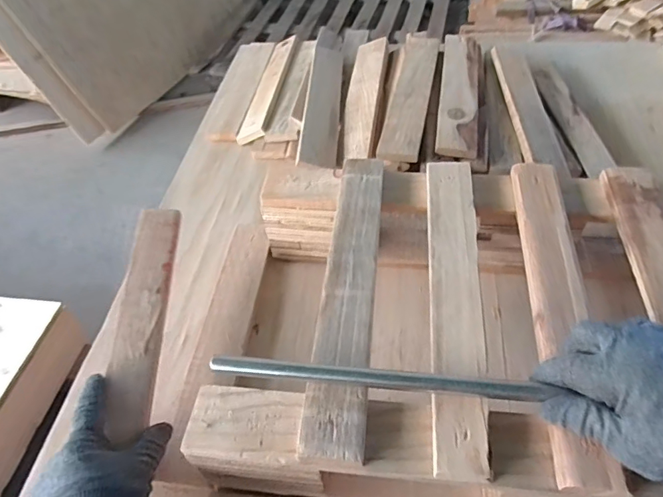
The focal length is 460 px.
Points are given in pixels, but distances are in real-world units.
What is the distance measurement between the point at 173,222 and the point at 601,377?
49.6 cm

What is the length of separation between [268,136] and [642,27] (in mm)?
1271

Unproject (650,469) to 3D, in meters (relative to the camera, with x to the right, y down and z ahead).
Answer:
(0.212, 0.147, 0.307)

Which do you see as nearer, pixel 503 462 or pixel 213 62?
pixel 503 462

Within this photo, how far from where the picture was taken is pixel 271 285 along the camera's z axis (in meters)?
0.625

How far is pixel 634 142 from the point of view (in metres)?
0.766

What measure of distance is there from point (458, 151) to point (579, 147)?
0.210m

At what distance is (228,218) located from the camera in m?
0.718

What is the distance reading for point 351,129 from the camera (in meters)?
0.762

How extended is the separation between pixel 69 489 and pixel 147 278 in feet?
0.764

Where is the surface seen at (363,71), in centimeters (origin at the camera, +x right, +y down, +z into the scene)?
(6.1, -33.3, 87.1)

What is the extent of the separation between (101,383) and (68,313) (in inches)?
28.08

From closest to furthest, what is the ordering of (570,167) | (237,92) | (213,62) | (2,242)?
(570,167)
(237,92)
(2,242)
(213,62)

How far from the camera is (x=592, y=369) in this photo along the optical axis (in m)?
0.332

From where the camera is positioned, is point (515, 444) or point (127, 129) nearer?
point (515, 444)

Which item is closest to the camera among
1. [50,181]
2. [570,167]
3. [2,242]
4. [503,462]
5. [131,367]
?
[503,462]

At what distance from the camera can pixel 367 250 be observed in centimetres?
48.3

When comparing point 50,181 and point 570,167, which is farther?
point 50,181

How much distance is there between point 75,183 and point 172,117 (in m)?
0.485

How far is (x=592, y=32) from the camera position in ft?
4.626

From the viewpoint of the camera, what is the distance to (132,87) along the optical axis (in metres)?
2.023

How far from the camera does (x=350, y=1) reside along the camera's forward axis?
2.469 metres

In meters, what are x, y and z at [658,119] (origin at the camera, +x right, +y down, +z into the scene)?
(0.562, -0.222, 0.795)
